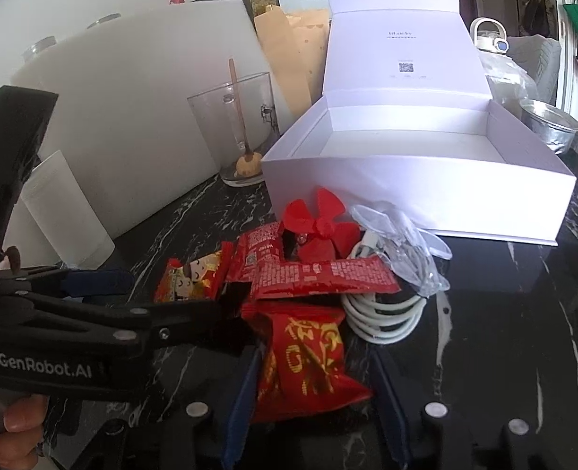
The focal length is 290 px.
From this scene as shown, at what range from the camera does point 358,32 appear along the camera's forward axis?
36.7 centimetres

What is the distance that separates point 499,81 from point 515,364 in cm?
37.2

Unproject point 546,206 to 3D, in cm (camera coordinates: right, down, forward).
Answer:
(16.9, -2.7, 13.7)

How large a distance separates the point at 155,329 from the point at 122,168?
25.4 cm

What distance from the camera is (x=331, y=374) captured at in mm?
95

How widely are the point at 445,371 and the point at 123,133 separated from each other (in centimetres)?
34.8

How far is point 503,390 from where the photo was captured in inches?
3.64

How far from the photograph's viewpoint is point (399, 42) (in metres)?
0.336

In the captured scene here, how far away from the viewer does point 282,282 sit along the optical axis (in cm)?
14.0

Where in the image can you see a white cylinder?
(64, 210)

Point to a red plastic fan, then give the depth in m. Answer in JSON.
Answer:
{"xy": [316, 224], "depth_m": 0.176}

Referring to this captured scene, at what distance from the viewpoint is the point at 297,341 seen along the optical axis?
102 millimetres

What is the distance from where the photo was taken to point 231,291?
0.528ft

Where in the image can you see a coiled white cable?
[383,314]

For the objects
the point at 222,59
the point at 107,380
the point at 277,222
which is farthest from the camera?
the point at 222,59

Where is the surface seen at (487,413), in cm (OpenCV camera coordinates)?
(8.7, 7.6, 8.7)

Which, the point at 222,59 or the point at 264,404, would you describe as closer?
the point at 264,404

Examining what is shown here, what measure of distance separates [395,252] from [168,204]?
0.888ft

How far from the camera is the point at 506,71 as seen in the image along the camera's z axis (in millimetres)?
275

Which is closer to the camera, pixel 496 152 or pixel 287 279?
pixel 287 279
